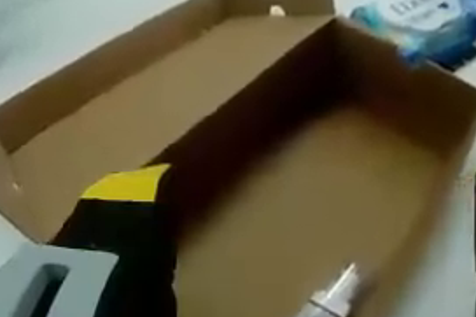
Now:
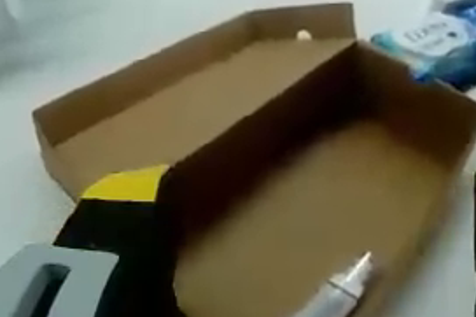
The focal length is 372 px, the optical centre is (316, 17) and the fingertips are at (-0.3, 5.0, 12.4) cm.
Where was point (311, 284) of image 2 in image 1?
[293, 298]
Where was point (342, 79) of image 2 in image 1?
[322, 60]
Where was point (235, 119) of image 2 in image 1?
[209, 109]
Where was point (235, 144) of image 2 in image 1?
[211, 137]
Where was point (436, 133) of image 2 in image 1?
[430, 122]
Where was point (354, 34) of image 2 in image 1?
[333, 9]
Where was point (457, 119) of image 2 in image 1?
[454, 107]
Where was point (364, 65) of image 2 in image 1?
[346, 44]
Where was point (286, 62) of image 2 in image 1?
[260, 41]
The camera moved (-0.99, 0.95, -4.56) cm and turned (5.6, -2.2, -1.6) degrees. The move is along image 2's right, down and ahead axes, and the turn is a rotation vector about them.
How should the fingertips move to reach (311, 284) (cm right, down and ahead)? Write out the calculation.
Same point in image 1: (293, 298)
Lens distortion: too large to triangulate
Depth by eye ≈ 23.4 cm
Right of the camera ≈ -0.4 cm
Down from the camera ≈ 20.8 cm
From the fingertips = (right, down, depth) - fingertips = (-0.4, 20.8, 23.4) - (-0.3, 5.0, 12.4) = (-0.1, 15.8, 11.0) cm
Between the fingers? no
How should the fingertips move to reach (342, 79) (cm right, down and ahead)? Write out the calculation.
Same point in image 1: (322, 60)
Lens distortion: small
With the camera's turn undone = (322, 60) rotated by (-5.6, 2.2, 1.6) degrees = (335, 98)
Shift in y = 98 - 79 = 19 px
Pixels from centre = 98 - 17 = 81 px
Depth = (focal length · move down - pixels from centre · move ahead) / shift = (372 · 0.95 - 81 · (-4.56)) / 19 = (353.4 - (-369.36)) / 19 = 722.76 / 19 = 38.0 cm
Right of the camera ≈ 2.6 cm
Down from the camera ≈ 6.5 cm
From the fingertips = (right, down, depth) - fingertips = (2.6, 6.5, 38.0) - (-0.3, 5.0, 12.4) = (2.9, 1.5, 25.6) cm
Between the fingers? no
